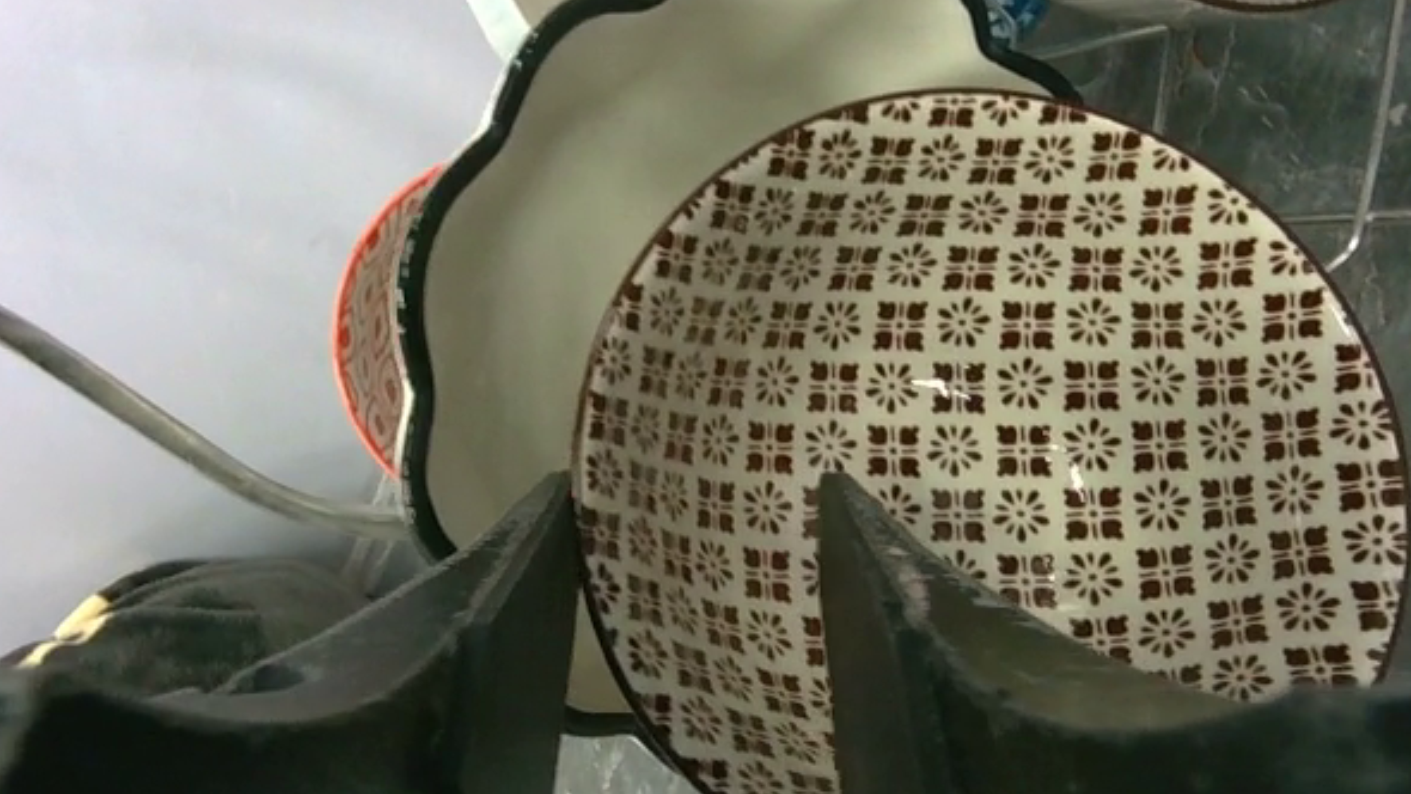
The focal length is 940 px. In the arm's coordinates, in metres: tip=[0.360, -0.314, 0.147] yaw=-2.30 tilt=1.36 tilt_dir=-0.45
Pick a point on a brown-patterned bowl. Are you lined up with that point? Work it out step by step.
Brown-patterned bowl: at (1029, 386)
Where the gripper would land, going straight down: (1119, 569)
Offset right in the image ≈ 0.030 m, ignoring height (the point only appears left of the landing spot because of the viewpoint)
Offset up in the image ≈ 0.022 m
Image right, in the arm's axes = (cos(yaw), sin(yaw)) = (cos(-2.30), sin(-2.30)) = (-0.666, -0.746)
Image up, in the arm's axes = (-sin(yaw), cos(yaw)) = (0.746, -0.666)
Move = offset right × image right + offset up × image up = 0.030 × (-0.666, -0.746) + 0.022 × (0.746, -0.666) = (-0.004, -0.037) m
Goal = tip + move = (0.360, -0.314) + (-0.004, -0.037) = (0.356, -0.351) m
Distance to move = √((-0.004)² + (-0.037)²) = 0.037 m
Lined up (within 0.02 m)? 0.037 ≥ 0.02, so no
